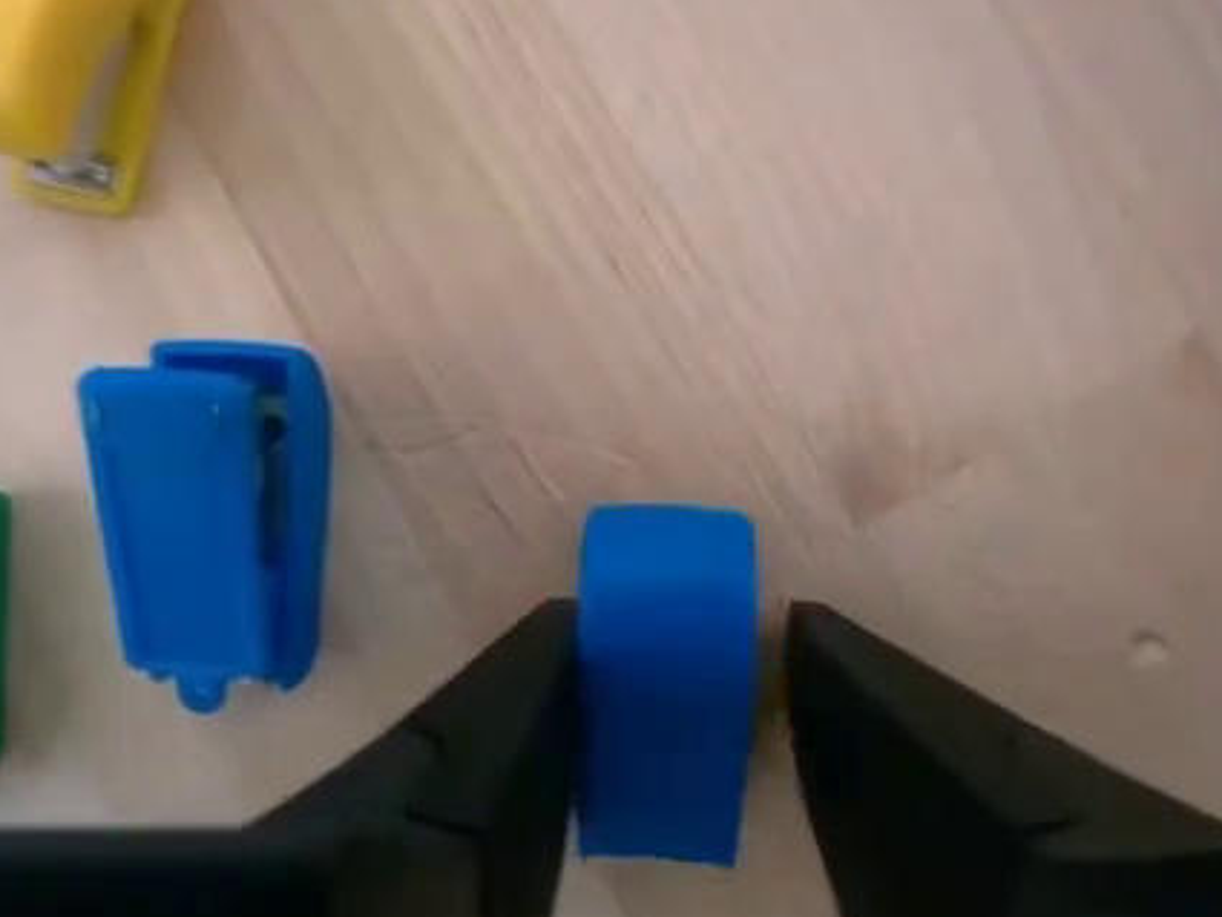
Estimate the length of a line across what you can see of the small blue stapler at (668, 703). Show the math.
Physical size ≈ 3.8 cm
Edge pixels: (668, 504), (668, 860)
Size in the image = 860 - 504 = 356 px
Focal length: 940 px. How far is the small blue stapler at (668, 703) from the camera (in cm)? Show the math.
Depth = focal length · physical size / size in the image = 940 · 3.8 / 356 = 10.0 cm
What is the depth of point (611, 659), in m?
0.09
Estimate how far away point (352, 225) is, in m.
0.12
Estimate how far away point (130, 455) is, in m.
0.09
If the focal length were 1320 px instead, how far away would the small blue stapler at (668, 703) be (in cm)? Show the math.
Depth = focal length · physical size / size in the image = 1320 · 3.8 / 356 = 14.1 cm
